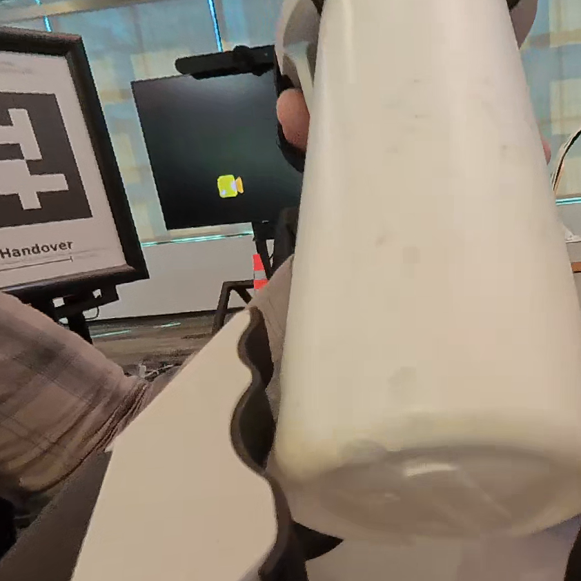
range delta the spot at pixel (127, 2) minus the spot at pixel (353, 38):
548 cm
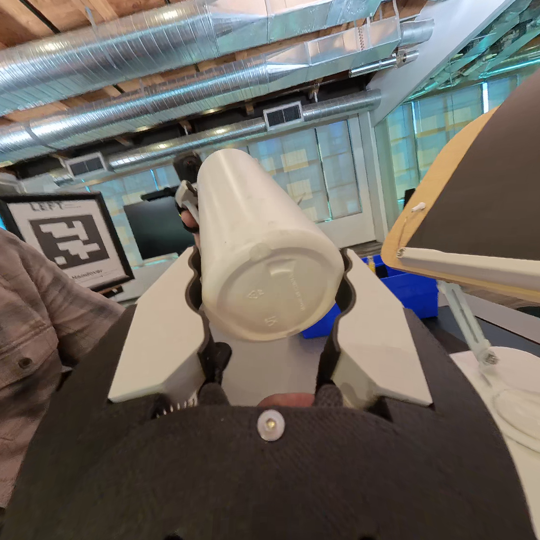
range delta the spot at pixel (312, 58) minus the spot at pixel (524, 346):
247 cm
